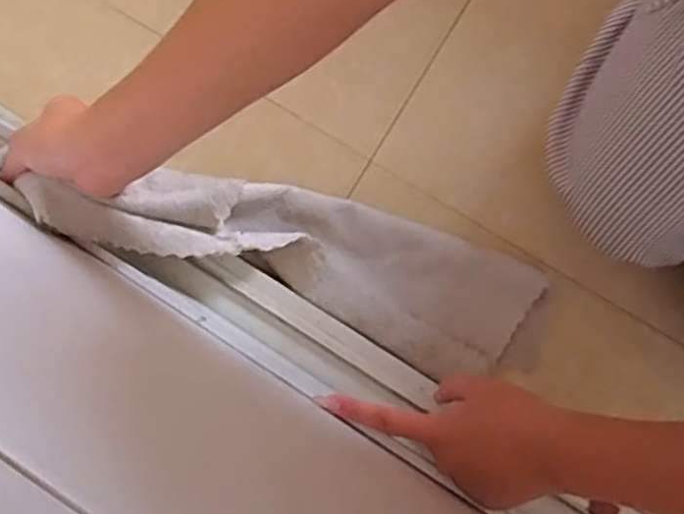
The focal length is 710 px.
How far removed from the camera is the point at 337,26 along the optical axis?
39.7cm

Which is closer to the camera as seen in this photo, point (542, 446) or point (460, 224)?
point (542, 446)

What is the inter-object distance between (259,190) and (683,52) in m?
0.350

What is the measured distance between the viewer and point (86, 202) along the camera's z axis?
504 mm

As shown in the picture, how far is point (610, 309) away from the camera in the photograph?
675 mm

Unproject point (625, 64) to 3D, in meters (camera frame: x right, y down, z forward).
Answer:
(0.214, -0.145, 0.538)

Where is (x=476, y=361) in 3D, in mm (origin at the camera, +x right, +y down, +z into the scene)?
(123, 96, 656)

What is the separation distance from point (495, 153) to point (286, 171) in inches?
8.25

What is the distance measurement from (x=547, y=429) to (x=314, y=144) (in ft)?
1.202

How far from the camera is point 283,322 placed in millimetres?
579

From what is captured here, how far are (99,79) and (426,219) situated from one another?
34.8cm

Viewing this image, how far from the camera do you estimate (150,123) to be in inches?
17.06

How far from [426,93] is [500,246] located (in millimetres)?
167

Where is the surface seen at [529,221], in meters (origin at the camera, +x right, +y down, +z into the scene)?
(0.183, -0.035, 0.697)

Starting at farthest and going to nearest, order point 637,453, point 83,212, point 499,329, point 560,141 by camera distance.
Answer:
point 499,329 > point 560,141 > point 83,212 > point 637,453

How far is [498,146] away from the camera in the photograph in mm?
712

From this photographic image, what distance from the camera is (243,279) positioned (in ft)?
1.927

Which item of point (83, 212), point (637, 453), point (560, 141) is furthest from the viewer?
point (560, 141)

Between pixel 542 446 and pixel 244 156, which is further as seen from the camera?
pixel 244 156

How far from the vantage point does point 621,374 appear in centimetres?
66.0

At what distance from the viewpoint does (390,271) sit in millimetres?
664

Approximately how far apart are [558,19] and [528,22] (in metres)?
0.031

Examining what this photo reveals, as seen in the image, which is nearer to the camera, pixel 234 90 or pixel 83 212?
pixel 234 90
